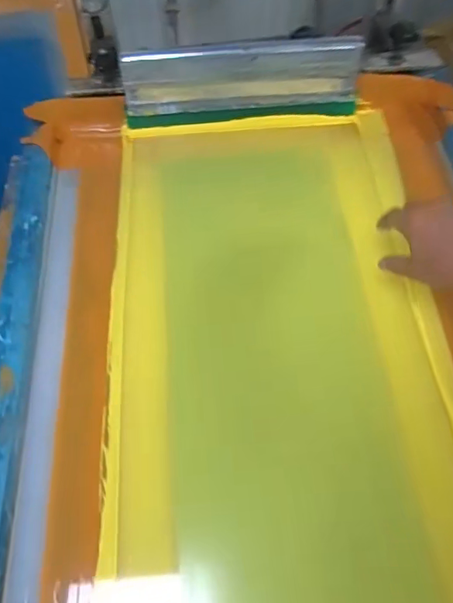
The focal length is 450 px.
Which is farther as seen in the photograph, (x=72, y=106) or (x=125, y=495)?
(x=72, y=106)

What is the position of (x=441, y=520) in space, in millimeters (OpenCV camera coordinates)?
(214, 218, 457)

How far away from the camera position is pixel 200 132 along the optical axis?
70.0 cm

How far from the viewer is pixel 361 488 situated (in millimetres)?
480

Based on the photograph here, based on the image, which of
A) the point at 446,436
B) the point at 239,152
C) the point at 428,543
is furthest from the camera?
the point at 239,152

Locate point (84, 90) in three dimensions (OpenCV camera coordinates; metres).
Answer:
(-0.231, -0.341, 0.709)

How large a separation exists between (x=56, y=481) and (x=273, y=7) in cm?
113.3

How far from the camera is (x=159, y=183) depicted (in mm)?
678

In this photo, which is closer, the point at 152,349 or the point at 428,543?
the point at 428,543

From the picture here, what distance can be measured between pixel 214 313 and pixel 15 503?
30.9cm

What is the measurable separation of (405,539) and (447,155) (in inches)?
20.98

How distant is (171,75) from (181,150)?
0.108 m

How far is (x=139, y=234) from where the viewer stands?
64.4cm

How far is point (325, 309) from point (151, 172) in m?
0.347

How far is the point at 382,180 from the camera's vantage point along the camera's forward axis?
677 millimetres

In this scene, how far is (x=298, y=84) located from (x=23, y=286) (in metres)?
0.503

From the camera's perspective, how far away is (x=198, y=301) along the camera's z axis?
0.589m

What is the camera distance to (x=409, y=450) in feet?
1.624

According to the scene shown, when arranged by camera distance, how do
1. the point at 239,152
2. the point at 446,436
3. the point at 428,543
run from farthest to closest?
the point at 239,152, the point at 446,436, the point at 428,543

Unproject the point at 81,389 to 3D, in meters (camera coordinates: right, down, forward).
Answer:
(-0.173, 0.105, 0.529)

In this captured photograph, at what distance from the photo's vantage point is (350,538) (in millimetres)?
470

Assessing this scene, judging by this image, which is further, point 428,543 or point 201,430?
point 201,430

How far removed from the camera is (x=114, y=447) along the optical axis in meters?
0.505
